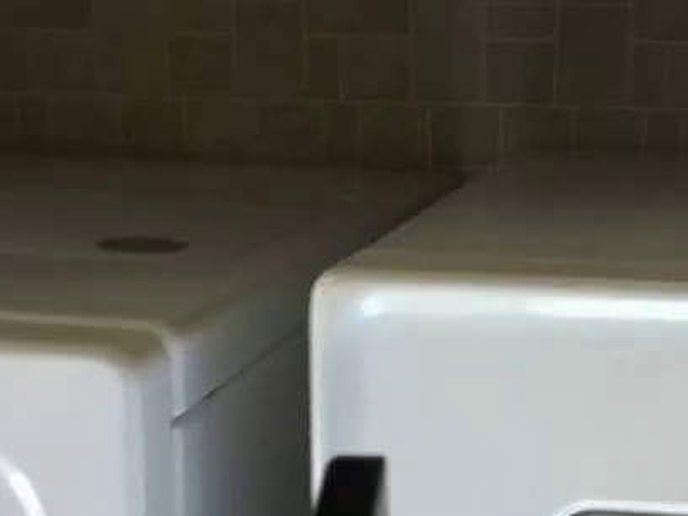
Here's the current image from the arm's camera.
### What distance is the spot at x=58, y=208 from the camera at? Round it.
Around 33in

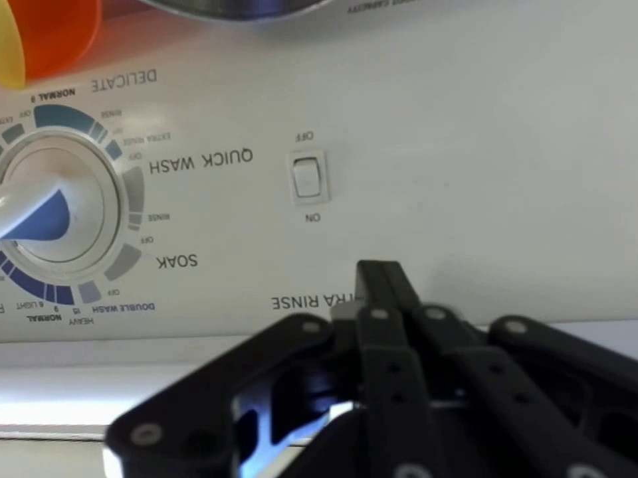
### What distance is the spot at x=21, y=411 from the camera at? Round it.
Around 9in

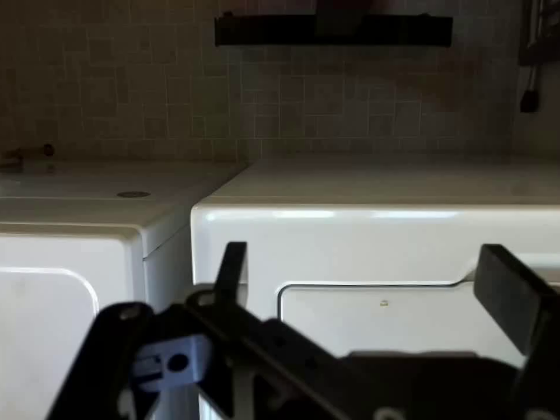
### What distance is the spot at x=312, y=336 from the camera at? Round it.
Around 17in

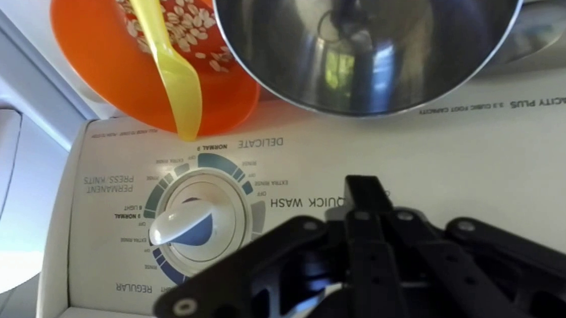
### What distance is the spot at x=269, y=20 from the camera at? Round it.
Around 7in

